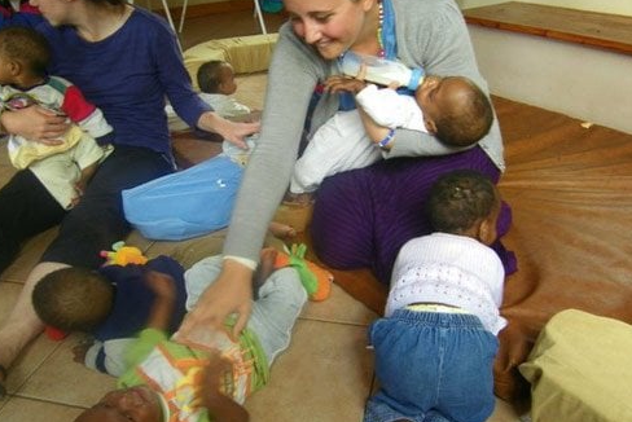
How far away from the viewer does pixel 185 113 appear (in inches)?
73.4

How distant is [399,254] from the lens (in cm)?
127

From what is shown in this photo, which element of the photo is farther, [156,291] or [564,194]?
[564,194]

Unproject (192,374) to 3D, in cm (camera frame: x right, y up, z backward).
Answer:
(-24, -32, -108)

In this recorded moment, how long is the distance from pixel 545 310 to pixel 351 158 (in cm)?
63

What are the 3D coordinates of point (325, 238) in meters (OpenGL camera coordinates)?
(0.03, -0.08, -1.57)

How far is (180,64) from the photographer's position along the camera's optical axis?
1.82 m

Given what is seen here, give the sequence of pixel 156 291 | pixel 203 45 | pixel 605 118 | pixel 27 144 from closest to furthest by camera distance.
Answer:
1. pixel 156 291
2. pixel 27 144
3. pixel 605 118
4. pixel 203 45

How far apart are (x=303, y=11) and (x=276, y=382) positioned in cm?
83

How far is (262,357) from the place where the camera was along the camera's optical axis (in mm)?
1226

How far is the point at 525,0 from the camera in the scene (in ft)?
10.3

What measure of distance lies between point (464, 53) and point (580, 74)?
4.30 feet

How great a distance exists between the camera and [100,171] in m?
1.75

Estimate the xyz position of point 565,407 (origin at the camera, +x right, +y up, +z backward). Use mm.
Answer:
(465, -366, -1055)

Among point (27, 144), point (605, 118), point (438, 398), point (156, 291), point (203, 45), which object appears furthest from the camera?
point (203, 45)

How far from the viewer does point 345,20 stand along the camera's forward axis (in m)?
1.20

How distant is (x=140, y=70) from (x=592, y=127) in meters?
1.76

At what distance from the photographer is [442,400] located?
1.07 m

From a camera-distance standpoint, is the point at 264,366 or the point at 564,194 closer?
the point at 264,366

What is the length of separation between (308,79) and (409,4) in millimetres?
318

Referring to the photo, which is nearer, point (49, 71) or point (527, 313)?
point (527, 313)

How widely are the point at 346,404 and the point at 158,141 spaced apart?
109 cm

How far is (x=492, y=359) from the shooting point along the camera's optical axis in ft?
3.56
